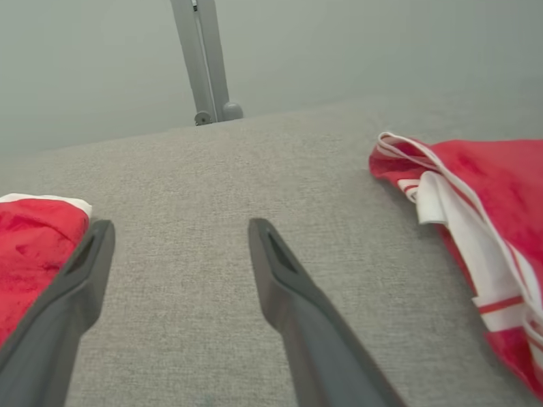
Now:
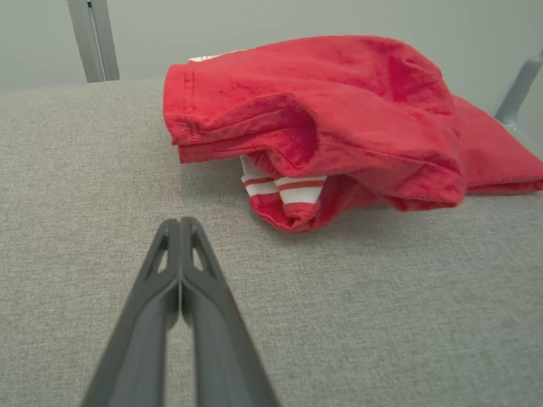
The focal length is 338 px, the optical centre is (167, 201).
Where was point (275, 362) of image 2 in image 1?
out of view
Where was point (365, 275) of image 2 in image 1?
out of view
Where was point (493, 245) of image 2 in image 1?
out of view
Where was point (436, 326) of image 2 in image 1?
out of view
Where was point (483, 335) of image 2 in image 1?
out of view
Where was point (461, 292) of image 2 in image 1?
out of view
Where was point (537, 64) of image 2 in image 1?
out of view
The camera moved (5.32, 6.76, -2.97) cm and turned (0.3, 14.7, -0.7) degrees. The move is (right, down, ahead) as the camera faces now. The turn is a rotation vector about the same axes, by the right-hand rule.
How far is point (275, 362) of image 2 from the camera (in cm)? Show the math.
Same point in image 1: out of view, so can't triangulate
Depth by eye ~ 15.1 cm
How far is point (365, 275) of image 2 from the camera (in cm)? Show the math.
Same point in image 1: out of view, so can't triangulate
Depth by eye ~ 17.7 cm
